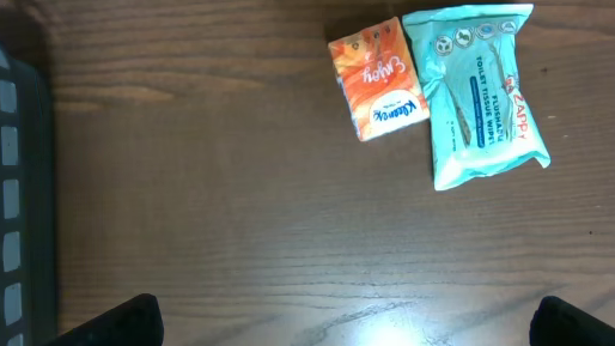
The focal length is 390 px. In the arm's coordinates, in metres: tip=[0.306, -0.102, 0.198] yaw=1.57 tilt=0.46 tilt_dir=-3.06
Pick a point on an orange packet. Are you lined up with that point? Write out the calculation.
Orange packet: at (377, 76)
Spot straight below the gripper: (352, 224)
Offset right in the picture: about 0.017 m
Offset up in the picture: about 0.107 m
Picture right, in the arm's axes = (cos(yaw), sin(yaw)) = (cos(1.57), sin(1.57)) = (0.001, 1.000)
Picture up, in the arm's axes = (-sin(yaw), cos(yaw)) = (-1.000, 0.001)
Move = offset right * picture right + offset up * picture up = 0.017 * (0.001, 1.000) + 0.107 * (-1.000, 0.001) = (-0.107, 0.017) m
Target = tip + move = (0.306, -0.102) + (-0.107, 0.017) = (0.199, -0.085) m
Distance to move = sqrt((-0.107)^2 + 0.017^2) = 0.108 m
Lined up (within 0.02 m)? 0.108 >= 0.02, so no
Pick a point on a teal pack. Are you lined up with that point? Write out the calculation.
Teal pack: at (486, 135)
Spot straight below the gripper: (352, 224)
Offset right in the picture: about 0.089 m
Offset up in the picture: about 0.065 m
Picture right, in the arm's axes = (cos(yaw), sin(yaw)) = (cos(1.57), sin(1.57)) = (0.001, 1.000)
Picture up, in the arm's axes = (-sin(yaw), cos(yaw)) = (-1.000, 0.001)
Move = offset right * picture right + offset up * picture up = 0.089 * (0.001, 1.000) + 0.065 * (-1.000, 0.001) = (-0.065, 0.089) m
Target = tip + move = (0.306, -0.102) + (-0.065, 0.089) = (0.241, -0.013) m
Distance to move = sqrt((-0.065)^2 + 0.089^2) = 0.110 m
Lined up (within 0.02 m)? 0.110 >= 0.02, so no
